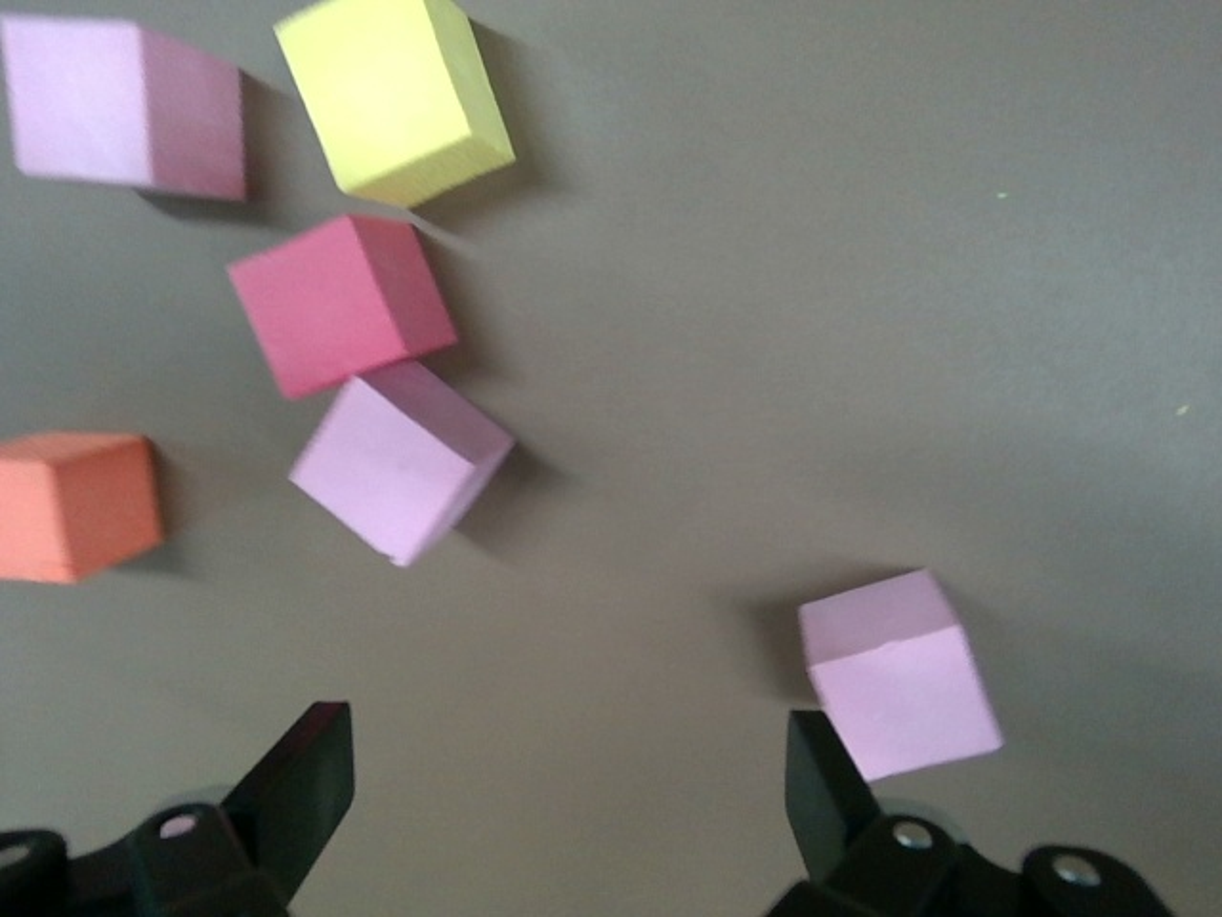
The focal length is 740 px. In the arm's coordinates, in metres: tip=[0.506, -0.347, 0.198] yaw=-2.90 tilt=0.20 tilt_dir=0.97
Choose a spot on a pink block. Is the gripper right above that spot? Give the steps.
Pink block: at (888, 654)
Spot straight below the gripper: (658, 501)
Gap right in the image ≈ 0.098 m
Gap up in the image ≈ -0.045 m
Image right, in the arm's axes = (cos(yaw), sin(yaw)) = (cos(-2.90), sin(-2.90)) = (-0.971, -0.239)
Image up, in the arm's axes = (-sin(yaw), cos(yaw)) = (0.239, -0.971)
Move = gap right × image right + gap up × image up = 0.098 × (-0.971, -0.239) + (-0.045) × (0.239, -0.971) = (-0.106, 0.020) m
New position = tip + move = (0.506, -0.347) + (-0.106, 0.020) = (0.400, -0.327) m
Distance to move = √((-0.106)² + 0.020²) = 0.108 m
Lined up (within 0.02 m)? 0.108 ≥ 0.02, so no
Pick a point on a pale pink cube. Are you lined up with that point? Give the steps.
Pale pink cube: at (405, 453)
Spot straight below the gripper: (658, 501)
Gap right in the image ≈ -0.102 m
Gap up in the image ≈ 0.035 m
Image right, in the arm's axes = (cos(yaw), sin(yaw)) = (cos(-2.90), sin(-2.90)) = (-0.971, -0.239)
Image up, in the arm's axes = (-sin(yaw), cos(yaw)) = (0.239, -0.971)
Move = gap right × image right + gap up × image up = -0.102 × (-0.971, -0.239) + 0.035 × (0.239, -0.971) = (0.107, -0.010) m
New position = tip + move = (0.506, -0.347) + (0.107, -0.010) = (0.613, -0.357) m
Distance to move = √(0.107² + (-0.010)²) = 0.107 m
Lined up (within 0.02 m)? 0.107 ≥ 0.02, so no
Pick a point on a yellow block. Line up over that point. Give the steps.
Yellow block: at (388, 71)
Spot straight below the gripper: (658, 501)
Gap right in the image ≈ -0.095 m
Gap up in the image ≈ 0.183 m
Image right, in the arm's axes = (cos(yaw), sin(yaw)) = (cos(-2.90), sin(-2.90)) = (-0.971, -0.239)
Image up, in the arm's axes = (-sin(yaw), cos(yaw)) = (0.239, -0.971)
Move = gap right × image right + gap up × image up = -0.095 × (-0.971, -0.239) + 0.183 × (0.239, -0.971) = (0.136, -0.155) m
New position = tip + move = (0.506, -0.347) + (0.136, -0.155) = (0.642, -0.502) m
Distance to move = √(0.136² + (-0.155)²) = 0.206 m
Already lined up (within 0.02 m)? 0.206 ≥ 0.02, so no
